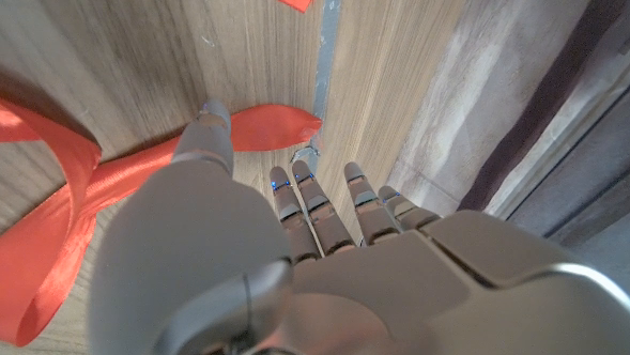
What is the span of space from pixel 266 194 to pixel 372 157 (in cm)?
23.4

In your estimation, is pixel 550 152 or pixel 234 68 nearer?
pixel 234 68

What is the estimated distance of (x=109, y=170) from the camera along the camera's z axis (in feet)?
0.446

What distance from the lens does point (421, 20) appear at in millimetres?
298

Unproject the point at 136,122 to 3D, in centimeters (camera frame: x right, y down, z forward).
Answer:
(-10.6, -3.0, 13.7)

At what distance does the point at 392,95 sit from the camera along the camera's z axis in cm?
35.0

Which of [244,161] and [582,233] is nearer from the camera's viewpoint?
[244,161]

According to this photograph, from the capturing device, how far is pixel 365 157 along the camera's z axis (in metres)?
0.409

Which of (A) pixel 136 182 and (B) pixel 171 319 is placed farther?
(A) pixel 136 182

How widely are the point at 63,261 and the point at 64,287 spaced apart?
17 millimetres

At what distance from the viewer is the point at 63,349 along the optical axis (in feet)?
0.616

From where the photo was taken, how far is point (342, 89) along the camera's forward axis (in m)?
0.261

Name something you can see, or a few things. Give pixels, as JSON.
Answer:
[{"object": "ribbon", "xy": [126, 193]}]

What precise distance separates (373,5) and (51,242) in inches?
10.86

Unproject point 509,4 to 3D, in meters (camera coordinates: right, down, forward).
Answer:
(0.237, -0.193, 0.313)

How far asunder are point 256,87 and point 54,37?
0.351 feet

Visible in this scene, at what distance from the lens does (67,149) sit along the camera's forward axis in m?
0.100

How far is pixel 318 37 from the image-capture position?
7.84 inches
